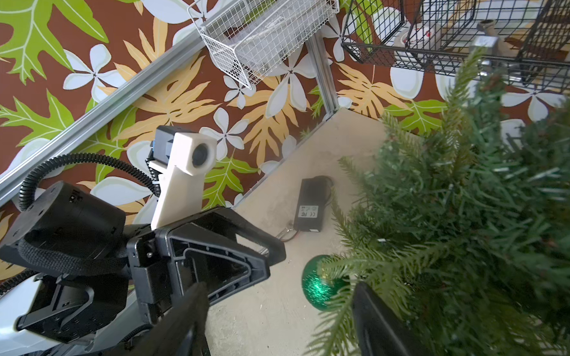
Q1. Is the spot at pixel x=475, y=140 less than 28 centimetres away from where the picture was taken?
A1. yes

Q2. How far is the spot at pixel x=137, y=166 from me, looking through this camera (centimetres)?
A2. 52.3 centimetres

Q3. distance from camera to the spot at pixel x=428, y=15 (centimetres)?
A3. 37.1 centimetres

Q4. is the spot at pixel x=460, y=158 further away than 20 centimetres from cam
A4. no

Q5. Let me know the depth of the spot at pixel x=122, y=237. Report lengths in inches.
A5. 8.3 inches

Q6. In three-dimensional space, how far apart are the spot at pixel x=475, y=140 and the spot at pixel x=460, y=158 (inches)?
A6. 0.6 inches

